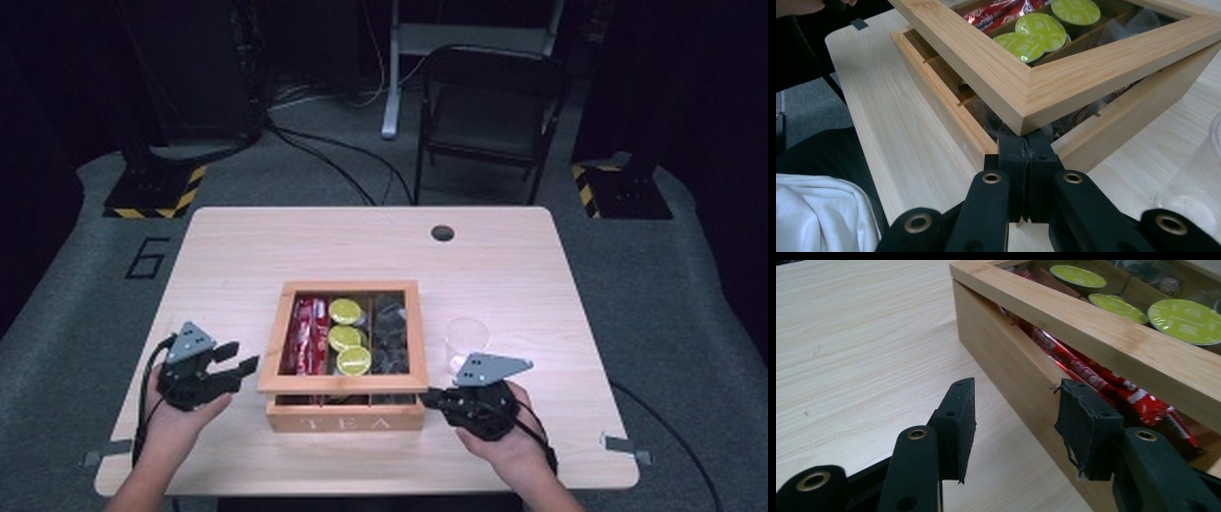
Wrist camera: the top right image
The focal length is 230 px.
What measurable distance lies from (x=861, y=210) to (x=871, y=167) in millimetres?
44

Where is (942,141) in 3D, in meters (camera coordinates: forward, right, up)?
(0.247, -0.060, -0.017)

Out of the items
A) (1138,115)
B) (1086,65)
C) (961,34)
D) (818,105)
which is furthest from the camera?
(818,105)

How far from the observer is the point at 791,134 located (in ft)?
4.058

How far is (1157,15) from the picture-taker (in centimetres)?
21.0

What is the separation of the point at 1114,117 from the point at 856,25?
1.569 feet

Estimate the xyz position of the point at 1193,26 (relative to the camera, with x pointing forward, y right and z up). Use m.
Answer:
(0.179, 0.154, 0.078)

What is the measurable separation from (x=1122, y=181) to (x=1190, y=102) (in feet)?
0.426

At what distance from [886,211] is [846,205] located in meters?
0.062

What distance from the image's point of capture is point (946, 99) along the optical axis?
17.8 centimetres

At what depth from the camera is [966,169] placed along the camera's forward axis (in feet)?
0.733

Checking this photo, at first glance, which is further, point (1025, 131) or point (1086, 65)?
point (1086, 65)

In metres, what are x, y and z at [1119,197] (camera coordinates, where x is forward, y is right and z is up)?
(0.191, 0.103, -0.061)

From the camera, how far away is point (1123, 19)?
222 mm

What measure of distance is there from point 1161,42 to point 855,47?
0.427 metres

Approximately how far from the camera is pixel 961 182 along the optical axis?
0.708ft

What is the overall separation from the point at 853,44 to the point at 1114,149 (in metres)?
0.430

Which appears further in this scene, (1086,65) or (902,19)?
(902,19)

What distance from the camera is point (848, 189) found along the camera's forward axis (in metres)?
0.245

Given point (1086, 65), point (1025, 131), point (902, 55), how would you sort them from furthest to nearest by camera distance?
point (902, 55) > point (1086, 65) > point (1025, 131)

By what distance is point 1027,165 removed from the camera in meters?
0.078

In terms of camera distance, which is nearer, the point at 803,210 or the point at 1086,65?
the point at 1086,65

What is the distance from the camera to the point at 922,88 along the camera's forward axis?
249mm
